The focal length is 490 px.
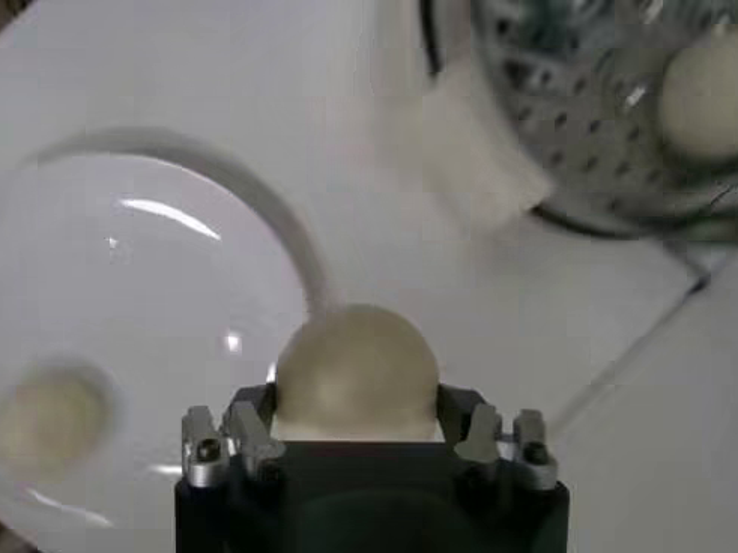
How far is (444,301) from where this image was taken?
19.23 inches

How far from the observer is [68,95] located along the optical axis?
0.380 metres

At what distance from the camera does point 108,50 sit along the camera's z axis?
382mm

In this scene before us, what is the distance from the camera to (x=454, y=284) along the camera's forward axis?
488mm

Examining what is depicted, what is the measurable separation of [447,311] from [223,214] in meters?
0.233

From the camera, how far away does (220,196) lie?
410 millimetres

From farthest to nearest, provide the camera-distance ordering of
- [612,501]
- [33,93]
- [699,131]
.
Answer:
1. [612,501]
2. [33,93]
3. [699,131]

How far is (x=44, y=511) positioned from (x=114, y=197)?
0.302m

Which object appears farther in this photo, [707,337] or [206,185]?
[707,337]

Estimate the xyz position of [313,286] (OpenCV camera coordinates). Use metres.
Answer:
(-0.052, 0.009, 0.456)

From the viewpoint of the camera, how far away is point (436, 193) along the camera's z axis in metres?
0.468

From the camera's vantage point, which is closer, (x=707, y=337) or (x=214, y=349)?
(x=214, y=349)

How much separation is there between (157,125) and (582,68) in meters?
0.322

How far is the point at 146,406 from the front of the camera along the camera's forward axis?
43.8cm

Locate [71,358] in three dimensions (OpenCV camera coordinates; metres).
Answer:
(-0.263, 0.072, 0.414)

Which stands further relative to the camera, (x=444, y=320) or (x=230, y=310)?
(x=444, y=320)

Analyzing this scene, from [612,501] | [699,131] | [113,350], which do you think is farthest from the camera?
[612,501]

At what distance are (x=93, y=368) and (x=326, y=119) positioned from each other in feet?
0.998

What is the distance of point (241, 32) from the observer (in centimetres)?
40.4

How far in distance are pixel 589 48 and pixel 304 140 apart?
0.745ft

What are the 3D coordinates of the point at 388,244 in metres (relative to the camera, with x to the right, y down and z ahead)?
(0.017, -0.030, 0.465)

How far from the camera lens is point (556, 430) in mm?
498

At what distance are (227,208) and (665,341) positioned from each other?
0.439m
